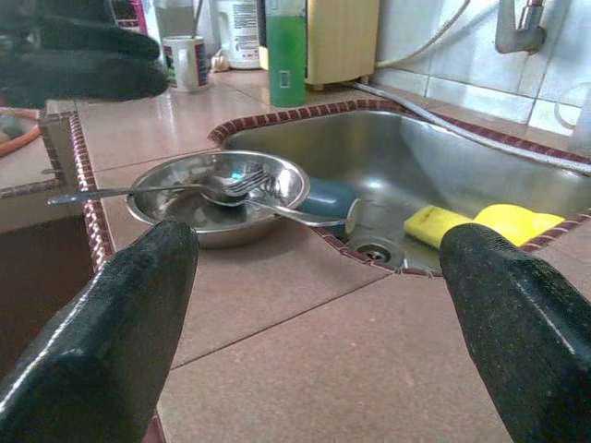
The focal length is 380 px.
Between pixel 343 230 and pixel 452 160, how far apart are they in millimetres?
186

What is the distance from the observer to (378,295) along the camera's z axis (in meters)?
0.228

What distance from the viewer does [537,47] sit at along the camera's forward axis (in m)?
0.471

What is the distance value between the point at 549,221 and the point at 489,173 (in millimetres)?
121

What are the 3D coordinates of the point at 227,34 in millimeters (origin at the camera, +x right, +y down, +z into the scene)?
(-156, -416, 841)

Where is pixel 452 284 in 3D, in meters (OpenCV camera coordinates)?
(0.039, 0.017, 0.093)

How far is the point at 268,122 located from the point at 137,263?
1.659 feet

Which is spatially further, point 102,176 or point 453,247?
point 102,176

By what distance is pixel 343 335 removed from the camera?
0.202m

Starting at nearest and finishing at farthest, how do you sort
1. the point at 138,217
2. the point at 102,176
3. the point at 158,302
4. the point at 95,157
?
1. the point at 158,302
2. the point at 138,217
3. the point at 102,176
4. the point at 95,157

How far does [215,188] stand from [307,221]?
0.380 feet

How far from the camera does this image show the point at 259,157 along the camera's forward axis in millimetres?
350

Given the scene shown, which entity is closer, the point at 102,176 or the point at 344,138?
the point at 102,176

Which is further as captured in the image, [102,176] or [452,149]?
[452,149]

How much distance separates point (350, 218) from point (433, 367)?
1.103 ft

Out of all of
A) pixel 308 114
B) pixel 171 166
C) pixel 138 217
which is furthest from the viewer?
pixel 308 114

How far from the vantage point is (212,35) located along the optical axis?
92.1cm

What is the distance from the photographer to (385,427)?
0.160 meters

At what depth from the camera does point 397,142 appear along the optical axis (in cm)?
60.3

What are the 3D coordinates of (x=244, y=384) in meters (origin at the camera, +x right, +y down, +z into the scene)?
(-0.025, 0.080, 0.178)

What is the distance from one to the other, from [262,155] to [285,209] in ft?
0.362

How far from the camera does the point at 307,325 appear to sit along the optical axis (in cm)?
20.9

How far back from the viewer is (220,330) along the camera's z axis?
207 mm
